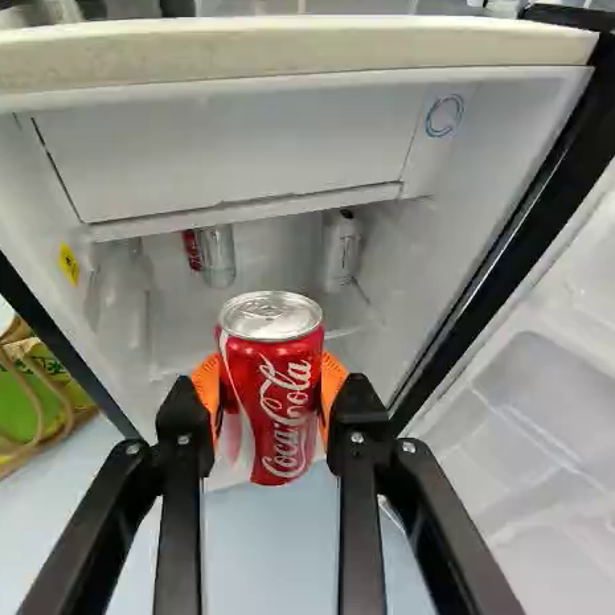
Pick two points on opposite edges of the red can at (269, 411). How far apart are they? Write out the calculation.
True size ≈ 11.4 cm
Opposite edges: (269, 291), (269, 484)
Size in the image = 484 − 291 = 193 px
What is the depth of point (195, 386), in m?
0.16
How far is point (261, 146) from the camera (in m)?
0.27
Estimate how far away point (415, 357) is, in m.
0.48
